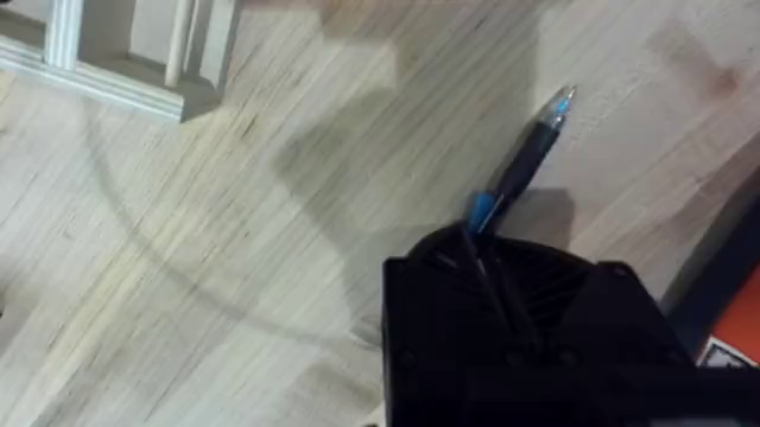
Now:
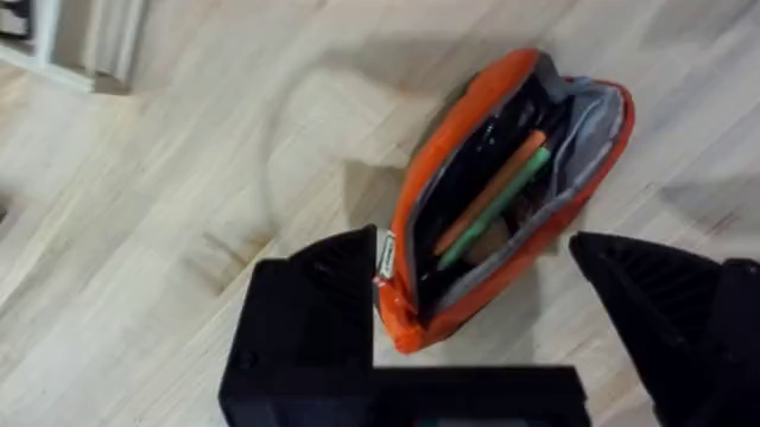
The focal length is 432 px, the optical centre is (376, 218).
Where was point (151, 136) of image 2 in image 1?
[261, 180]
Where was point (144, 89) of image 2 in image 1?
[247, 94]
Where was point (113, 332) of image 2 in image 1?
out of view
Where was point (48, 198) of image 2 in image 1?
[74, 288]
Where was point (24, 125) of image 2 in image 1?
[12, 164]
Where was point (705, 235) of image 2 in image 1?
out of view
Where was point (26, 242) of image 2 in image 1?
[44, 356]
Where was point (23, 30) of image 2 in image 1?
out of view
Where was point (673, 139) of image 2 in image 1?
out of view
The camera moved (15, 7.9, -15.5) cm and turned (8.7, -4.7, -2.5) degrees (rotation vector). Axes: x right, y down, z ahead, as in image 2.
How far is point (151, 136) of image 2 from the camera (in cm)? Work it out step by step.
Same point in image 1: (261, 180)
Lens distortion: small
Without the rotation = (261, 180) rotated by (-8.7, 4.7, 2.5) degrees = (299, 242)
Disparity in x = 299 − 151 = 148 px
Pixels from centre = 299 − 376 = -77 px
Depth = (focal length × move right − pixels from centre × move ahead) ÷ disparity = (432 × 15 − (-77) × (-15.5)) ÷ 148 = (6480 − 1193.5) ÷ 148 = 5286.5 ÷ 148 = 35.7 cm
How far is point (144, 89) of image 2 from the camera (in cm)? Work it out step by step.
Same point in image 1: (247, 94)
Lens distortion: small
Without the rotation = (247, 94) rotated by (-8.7, 4.7, 2.5) degrees = (292, 160)
Disparity in x = 292 − 144 = 148 px
Pixels from centre = 292 − 376 = -84 px
Depth = (focal length × move right − pixels from centre × move ahead) ÷ disparity = (432 × 15 − (-84) × (-15.5)) ÷ 148 = (6480 − 1302) ÷ 148 = 5178 ÷ 148 = 35.0 cm
